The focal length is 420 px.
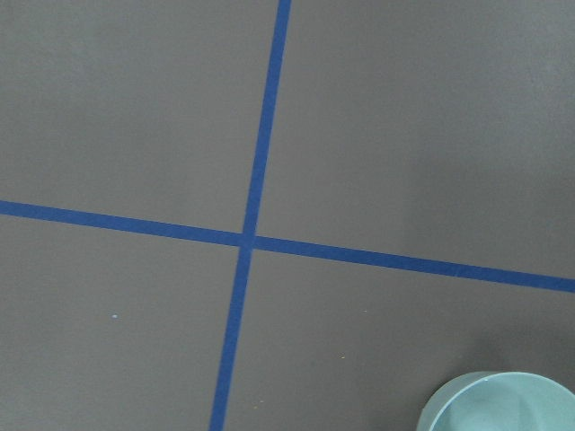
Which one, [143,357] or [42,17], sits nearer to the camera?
[143,357]

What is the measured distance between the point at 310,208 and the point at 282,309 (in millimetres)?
78

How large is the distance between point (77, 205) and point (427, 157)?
0.882 feet

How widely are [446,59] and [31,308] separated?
36.9 cm

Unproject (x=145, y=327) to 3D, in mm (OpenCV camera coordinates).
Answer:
(-104, 81, 307)

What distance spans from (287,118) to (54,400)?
10.63 inches

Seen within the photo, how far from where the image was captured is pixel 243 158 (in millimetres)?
320

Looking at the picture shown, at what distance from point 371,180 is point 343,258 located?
6.4cm

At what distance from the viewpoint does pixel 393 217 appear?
0.319 metres

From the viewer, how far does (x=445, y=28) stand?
33.4 cm

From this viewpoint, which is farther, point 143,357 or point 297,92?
point 297,92

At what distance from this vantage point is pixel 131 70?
32.4cm

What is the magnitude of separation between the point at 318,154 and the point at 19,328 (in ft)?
0.840

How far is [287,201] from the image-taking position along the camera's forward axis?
0.318 m

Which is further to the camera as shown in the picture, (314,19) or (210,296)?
(314,19)

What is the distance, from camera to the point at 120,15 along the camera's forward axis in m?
0.328

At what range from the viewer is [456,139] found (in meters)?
0.326

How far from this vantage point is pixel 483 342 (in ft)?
1.024

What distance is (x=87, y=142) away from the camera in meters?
0.318

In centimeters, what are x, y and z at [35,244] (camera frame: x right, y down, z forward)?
(-18.7, 2.0, 31.0)

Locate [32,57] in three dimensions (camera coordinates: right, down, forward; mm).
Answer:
(-198, -124, 323)
